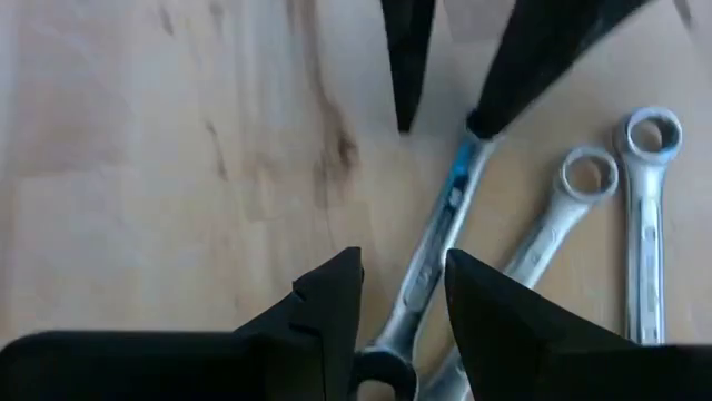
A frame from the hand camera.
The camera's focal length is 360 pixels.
The range from the camera to the point at [332, 230] is 12.9 cm.
The camera's distance to the point at [690, 80] comes out to 13.6 cm.
The depth at the point at [475, 264] is 9.2 cm.
The camera's distance to the point at [258, 309] is greater than its distance to the point at [345, 329] by 3.5 cm.
Relative to the camera, the point at [656, 173] sits at a depth of 12.5 cm.
Relative to the camera, the point at [227, 39] sits at a depth of 15.1 cm.
